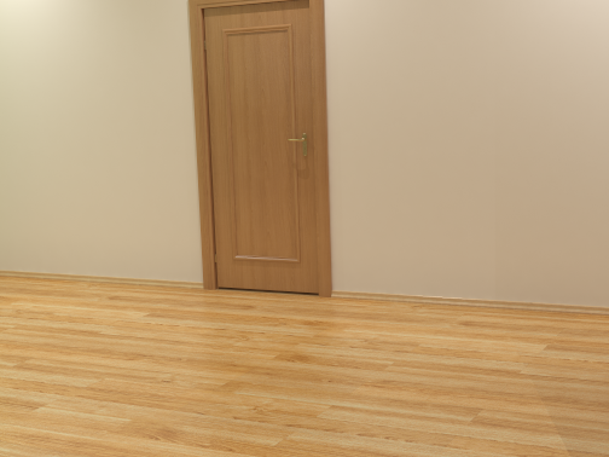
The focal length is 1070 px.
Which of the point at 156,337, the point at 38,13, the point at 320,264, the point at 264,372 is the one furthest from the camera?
the point at 38,13

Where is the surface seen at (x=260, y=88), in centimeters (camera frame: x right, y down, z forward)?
(-31, -97, 751)

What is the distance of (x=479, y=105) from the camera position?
6.87 meters

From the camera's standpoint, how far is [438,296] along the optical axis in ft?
23.5

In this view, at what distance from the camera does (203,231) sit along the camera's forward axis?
7844 mm

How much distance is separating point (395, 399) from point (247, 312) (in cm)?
215

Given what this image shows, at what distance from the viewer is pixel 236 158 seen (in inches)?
302

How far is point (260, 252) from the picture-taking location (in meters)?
7.70

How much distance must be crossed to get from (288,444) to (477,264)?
9.32 feet

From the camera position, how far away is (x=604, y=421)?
4.74 meters

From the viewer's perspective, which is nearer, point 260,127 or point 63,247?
point 260,127

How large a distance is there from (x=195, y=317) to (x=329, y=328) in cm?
96

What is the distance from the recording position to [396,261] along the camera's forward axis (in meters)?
7.25

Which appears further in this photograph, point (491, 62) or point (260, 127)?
point (260, 127)

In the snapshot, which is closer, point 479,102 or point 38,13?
point 479,102

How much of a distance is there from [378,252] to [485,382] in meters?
2.07

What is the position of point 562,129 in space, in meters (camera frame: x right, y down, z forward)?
(1.54, -0.59, 6.68)

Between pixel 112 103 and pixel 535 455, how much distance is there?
4.77 meters

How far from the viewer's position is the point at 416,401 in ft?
16.6

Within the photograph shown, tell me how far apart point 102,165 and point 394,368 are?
3452 millimetres

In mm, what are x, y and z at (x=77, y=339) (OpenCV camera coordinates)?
(-1395, 681, 6493)

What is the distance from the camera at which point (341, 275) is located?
24.4ft

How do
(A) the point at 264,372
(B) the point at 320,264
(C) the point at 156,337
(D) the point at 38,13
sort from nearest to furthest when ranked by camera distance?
(A) the point at 264,372 < (C) the point at 156,337 < (B) the point at 320,264 < (D) the point at 38,13
